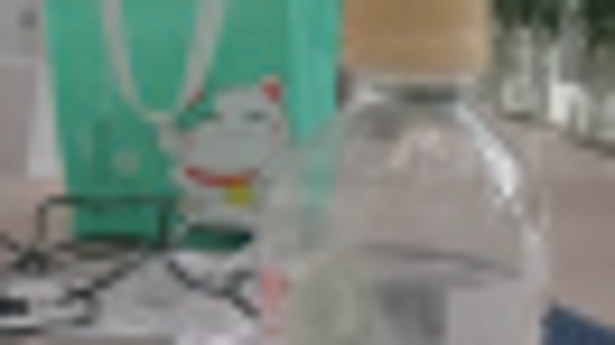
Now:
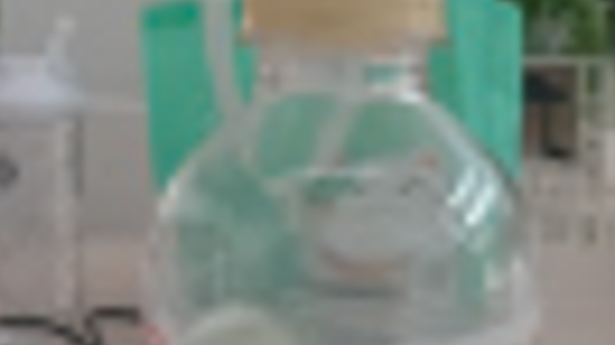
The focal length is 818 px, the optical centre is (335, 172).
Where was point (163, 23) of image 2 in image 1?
out of view
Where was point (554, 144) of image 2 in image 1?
hidden
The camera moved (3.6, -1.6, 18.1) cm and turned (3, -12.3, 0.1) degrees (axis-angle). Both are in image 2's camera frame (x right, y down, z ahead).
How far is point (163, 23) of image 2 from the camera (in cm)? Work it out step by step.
Match in image 1: out of view, so can't triangulate
Estimated depth ≈ 58.6 cm
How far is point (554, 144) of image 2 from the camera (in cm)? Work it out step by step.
Match in image 1: hidden, so can't triangulate
Estimated depth ≈ 318.6 cm
